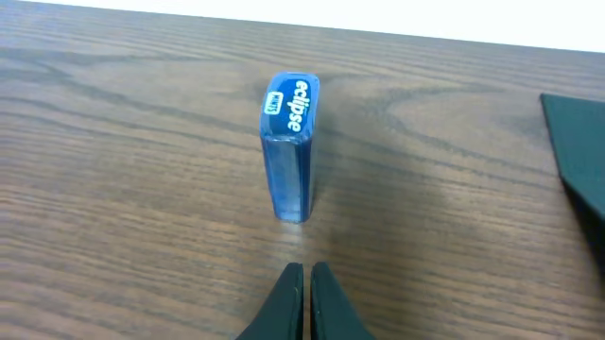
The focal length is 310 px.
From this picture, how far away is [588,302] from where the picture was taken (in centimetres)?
15.7

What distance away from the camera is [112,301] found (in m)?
0.16

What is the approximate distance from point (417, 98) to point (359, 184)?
0.309 feet

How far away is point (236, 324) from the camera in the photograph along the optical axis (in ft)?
0.50

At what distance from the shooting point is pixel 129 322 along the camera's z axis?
153 mm

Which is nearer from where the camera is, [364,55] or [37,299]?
[37,299]

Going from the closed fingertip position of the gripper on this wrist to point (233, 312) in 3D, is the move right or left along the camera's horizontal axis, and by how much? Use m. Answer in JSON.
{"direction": "left", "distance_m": 0.036}

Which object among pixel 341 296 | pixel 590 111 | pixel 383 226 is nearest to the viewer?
pixel 341 296

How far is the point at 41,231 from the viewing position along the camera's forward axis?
18.0 centimetres

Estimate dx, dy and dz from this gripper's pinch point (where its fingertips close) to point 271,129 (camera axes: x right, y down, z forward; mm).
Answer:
(-12, -49, 25)

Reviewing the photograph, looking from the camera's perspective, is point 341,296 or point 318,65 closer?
point 341,296

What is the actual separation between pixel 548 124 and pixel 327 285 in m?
0.23

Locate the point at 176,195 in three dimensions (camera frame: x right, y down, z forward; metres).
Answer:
(-0.081, 0.016, 0.193)

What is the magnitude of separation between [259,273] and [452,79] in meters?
0.21

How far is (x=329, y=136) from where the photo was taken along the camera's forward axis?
0.22 metres

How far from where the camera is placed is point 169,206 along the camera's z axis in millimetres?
188

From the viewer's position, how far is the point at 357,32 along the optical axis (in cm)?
28.9

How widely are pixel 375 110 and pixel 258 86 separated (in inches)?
3.75

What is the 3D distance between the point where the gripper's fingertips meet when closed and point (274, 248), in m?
0.08

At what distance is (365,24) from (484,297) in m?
0.25

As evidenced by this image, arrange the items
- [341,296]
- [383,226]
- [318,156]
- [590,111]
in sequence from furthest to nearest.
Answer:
1. [590,111]
2. [318,156]
3. [383,226]
4. [341,296]

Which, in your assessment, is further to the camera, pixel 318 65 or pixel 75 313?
pixel 318 65

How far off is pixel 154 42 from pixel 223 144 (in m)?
0.15

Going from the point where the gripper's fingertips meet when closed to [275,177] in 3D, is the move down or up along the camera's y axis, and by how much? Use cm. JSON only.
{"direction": "up", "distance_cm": 3.1}

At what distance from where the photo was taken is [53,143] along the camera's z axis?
0.22m

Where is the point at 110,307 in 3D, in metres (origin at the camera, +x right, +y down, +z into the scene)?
(-0.100, 0.071, 0.157)

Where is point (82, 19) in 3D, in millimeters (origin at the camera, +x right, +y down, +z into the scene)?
(-223, -152, 305)
